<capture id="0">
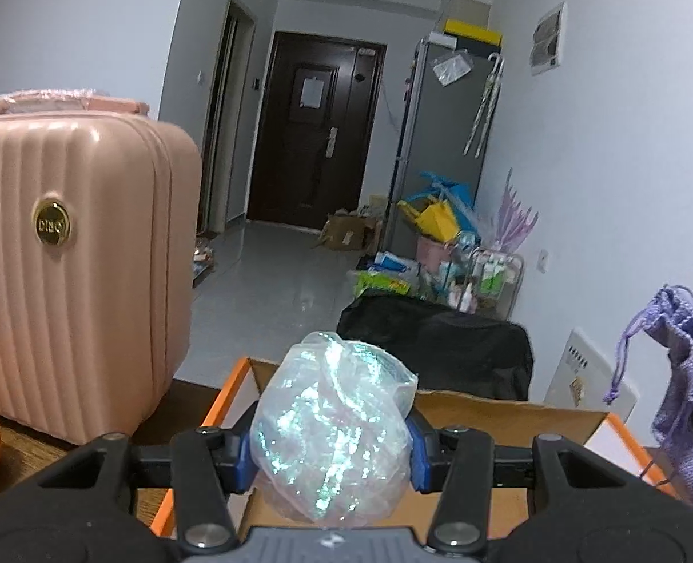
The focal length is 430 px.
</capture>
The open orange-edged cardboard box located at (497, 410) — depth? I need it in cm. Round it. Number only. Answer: 33
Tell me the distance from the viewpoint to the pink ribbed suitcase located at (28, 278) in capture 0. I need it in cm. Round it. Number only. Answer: 21
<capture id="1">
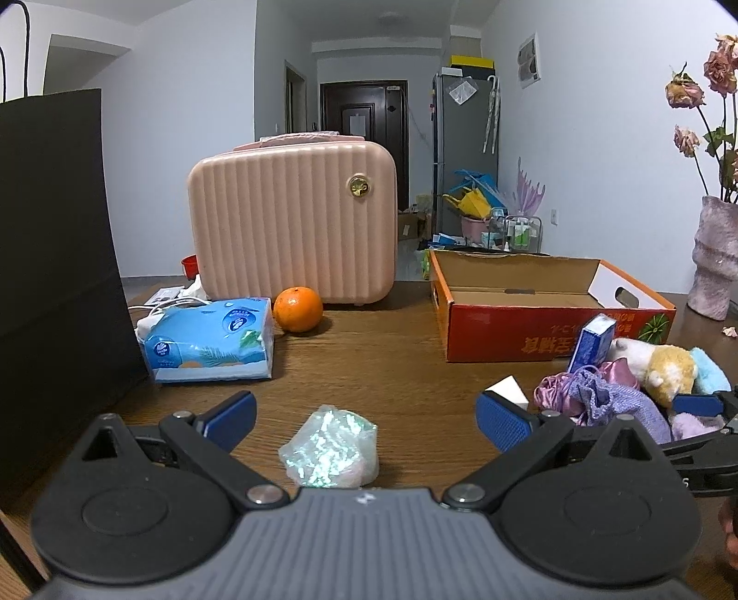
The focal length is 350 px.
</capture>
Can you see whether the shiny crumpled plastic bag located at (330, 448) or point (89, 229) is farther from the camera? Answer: point (89, 229)
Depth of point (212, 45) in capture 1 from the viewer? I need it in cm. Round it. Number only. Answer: 200
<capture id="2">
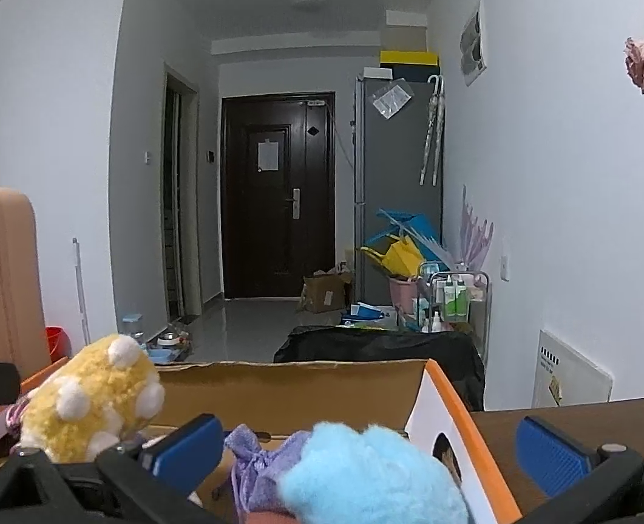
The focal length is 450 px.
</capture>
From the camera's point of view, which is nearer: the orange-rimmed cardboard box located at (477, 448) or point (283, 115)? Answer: orange-rimmed cardboard box located at (477, 448)
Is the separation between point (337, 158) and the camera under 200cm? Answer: No.
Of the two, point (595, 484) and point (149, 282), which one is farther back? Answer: point (149, 282)
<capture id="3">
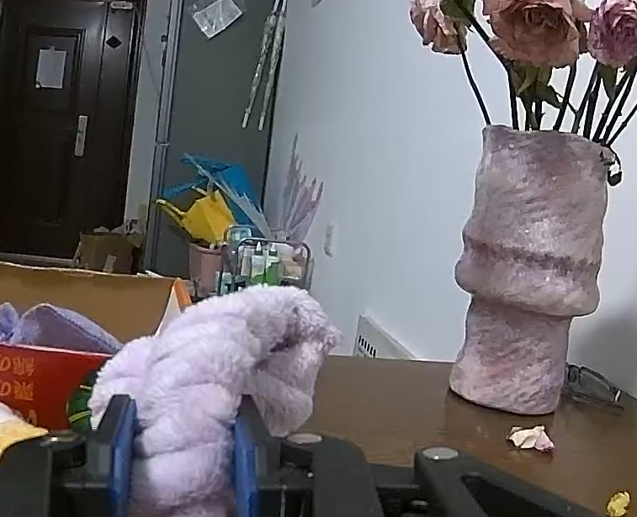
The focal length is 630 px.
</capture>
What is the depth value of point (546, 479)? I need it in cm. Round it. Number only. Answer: 40
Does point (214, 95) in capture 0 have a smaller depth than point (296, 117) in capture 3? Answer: No.
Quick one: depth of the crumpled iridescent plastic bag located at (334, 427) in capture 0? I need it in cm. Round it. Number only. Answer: 11
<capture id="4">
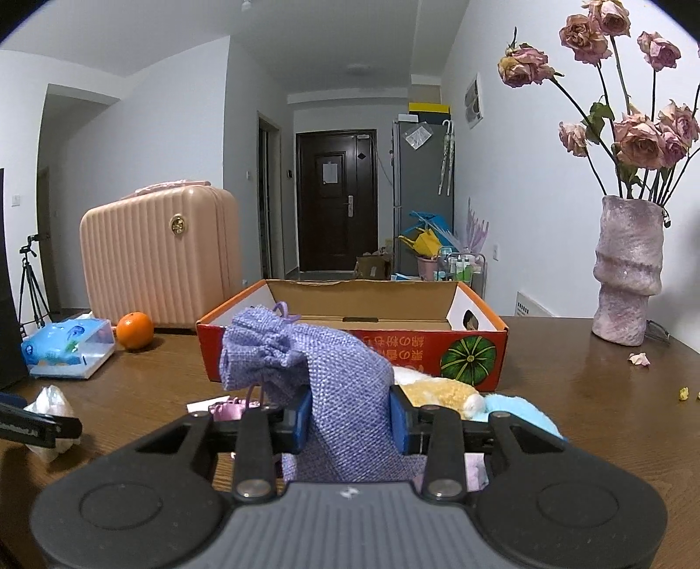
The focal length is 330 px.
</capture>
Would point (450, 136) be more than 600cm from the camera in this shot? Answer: No.
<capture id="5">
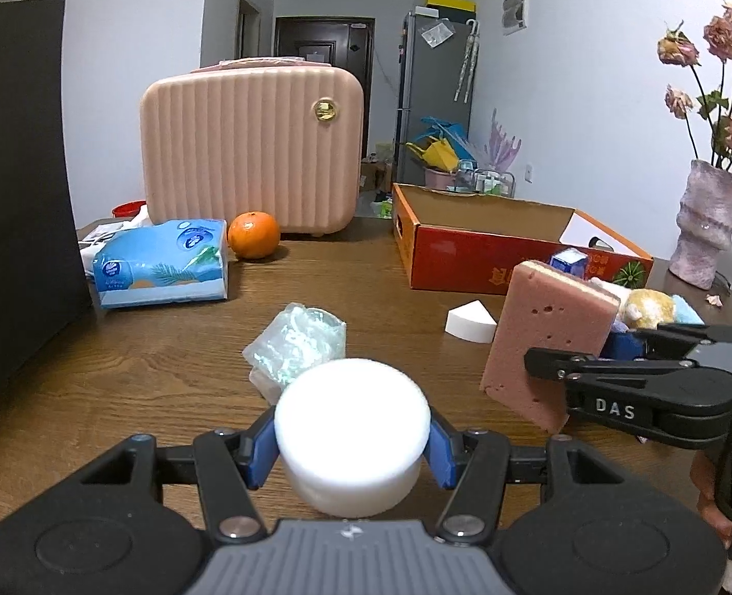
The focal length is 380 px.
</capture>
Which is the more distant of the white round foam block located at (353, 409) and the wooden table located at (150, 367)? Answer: wooden table
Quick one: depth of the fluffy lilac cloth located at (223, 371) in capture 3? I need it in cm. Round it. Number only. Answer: 13
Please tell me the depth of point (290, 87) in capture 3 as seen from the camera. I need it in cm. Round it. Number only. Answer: 268
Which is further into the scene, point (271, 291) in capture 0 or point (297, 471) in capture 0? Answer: point (271, 291) in capture 0
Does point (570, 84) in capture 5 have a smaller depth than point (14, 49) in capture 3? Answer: Yes.
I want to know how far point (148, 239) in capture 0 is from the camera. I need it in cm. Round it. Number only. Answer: 24
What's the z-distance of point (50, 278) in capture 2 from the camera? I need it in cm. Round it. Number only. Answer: 252
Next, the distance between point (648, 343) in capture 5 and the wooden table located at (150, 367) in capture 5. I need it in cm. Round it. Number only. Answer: 37
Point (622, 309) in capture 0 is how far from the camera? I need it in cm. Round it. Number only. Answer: 103
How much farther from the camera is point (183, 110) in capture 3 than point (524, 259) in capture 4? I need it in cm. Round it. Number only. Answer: 161
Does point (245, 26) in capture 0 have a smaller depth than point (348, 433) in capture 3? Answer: No.
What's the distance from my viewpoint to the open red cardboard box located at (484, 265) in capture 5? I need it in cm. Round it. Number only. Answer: 40
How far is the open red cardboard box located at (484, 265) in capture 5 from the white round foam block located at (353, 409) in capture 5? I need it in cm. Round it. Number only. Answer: 31
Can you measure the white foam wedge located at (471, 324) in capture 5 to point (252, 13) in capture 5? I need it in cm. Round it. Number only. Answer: 423
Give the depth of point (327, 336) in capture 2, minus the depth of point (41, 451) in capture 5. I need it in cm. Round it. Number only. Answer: 93
